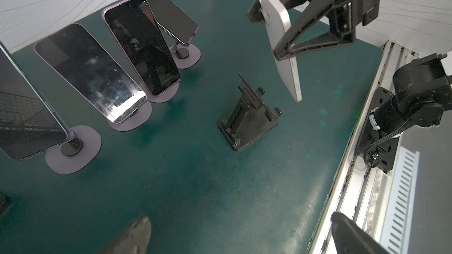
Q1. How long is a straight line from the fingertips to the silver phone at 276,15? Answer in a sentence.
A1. The gap from the gripper tips to the silver phone at 276,15 is around 0.170 m.

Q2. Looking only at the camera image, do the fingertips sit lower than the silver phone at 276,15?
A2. Yes.

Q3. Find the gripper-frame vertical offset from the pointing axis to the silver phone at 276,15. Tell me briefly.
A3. You'd move 0.092 m up.

